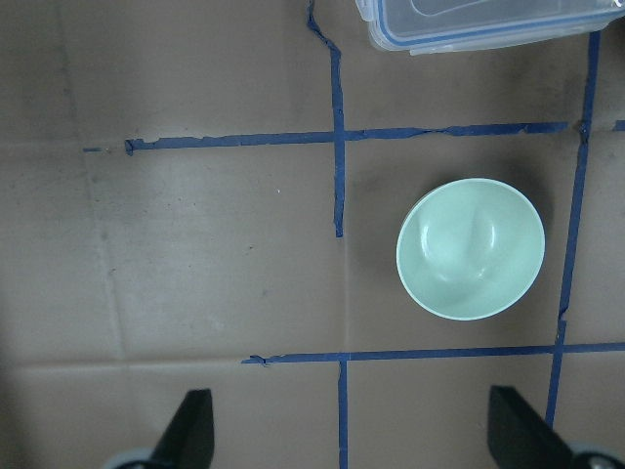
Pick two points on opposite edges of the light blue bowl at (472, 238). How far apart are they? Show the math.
Real size ≈ 13.3 cm
Edge pixels: (396, 249), (544, 249)
Size in the image = 544 - 396 = 148 px
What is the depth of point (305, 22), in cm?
41.0
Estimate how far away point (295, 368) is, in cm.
50.3
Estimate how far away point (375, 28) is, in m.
0.345
